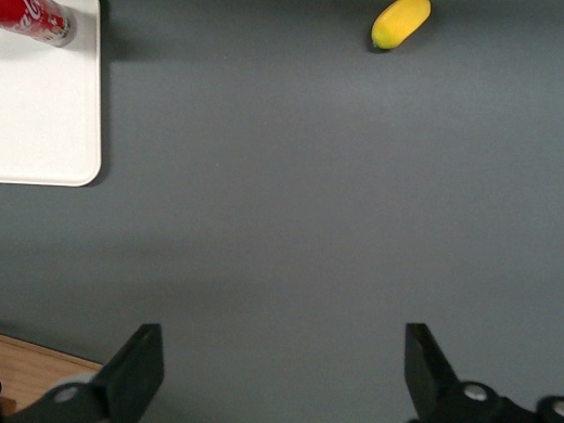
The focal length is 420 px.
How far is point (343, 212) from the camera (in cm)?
58.7
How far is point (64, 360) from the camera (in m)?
0.573
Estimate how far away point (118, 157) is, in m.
0.556
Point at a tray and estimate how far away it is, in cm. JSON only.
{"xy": [26, 94], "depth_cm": 53.5}
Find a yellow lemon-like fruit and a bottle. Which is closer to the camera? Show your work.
Yellow lemon-like fruit: at (410, 11), depth ≈ 50.9 cm
Bottle: at (0, 0), depth ≈ 40.1 cm
Comparison: 40.1 < 50.9
Closer: bottle
